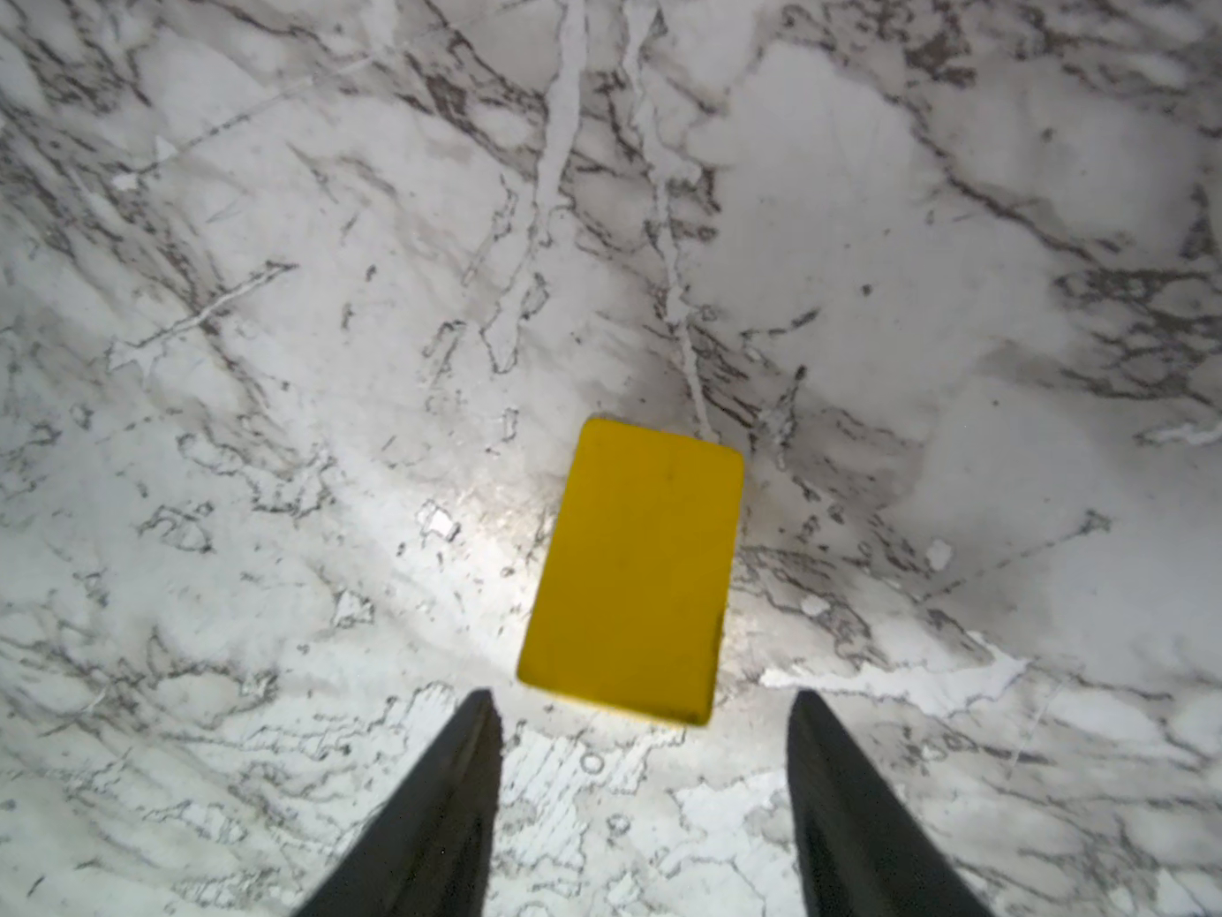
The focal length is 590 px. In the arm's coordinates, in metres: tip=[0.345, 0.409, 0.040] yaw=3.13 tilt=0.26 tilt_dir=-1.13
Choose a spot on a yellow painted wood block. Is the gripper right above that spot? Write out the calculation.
Yellow painted wood block: at (637, 567)
Spot straight below the gripper: (654, 635)
Gap right in the picture ≈ -0.001 m
Gap up in the picture ≈ 0.024 m
Picture right, in the arm's axes = (cos(yaw), sin(yaw)) = (cos(3.13), sin(3.13)) = (-1.000, 0.012)
Picture up, in the arm's axes = (-sin(yaw), cos(yaw)) = (-0.012, -1.000)
Move = gap right × picture right + gap up × picture up = -0.001 × (-1.000, 0.012) + 0.024 × (-0.012, -1.000) = (0.001, -0.024) m
Target = tip + move = (0.345, 0.409) + (0.001, -0.024) = (0.346, 0.385) m
Distance to move = √(0.001² + (-0.024)²) = 0.024 m
Lined up (within 0.02 m)? 0.024 ≥ 0.02, so no
